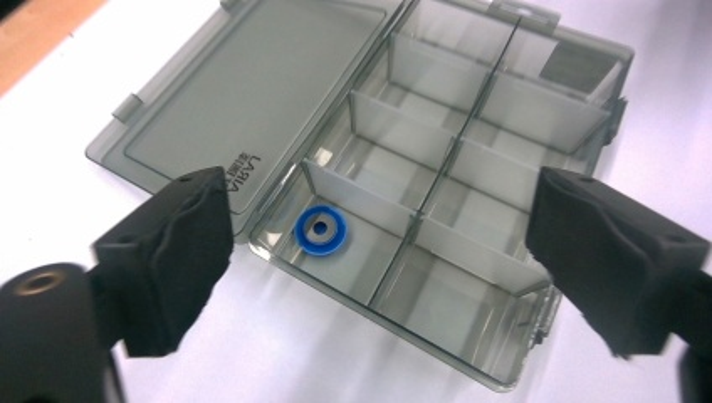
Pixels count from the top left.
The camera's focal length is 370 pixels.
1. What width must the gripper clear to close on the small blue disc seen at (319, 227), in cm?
2.8 cm.
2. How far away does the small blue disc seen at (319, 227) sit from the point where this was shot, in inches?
8.2 in.
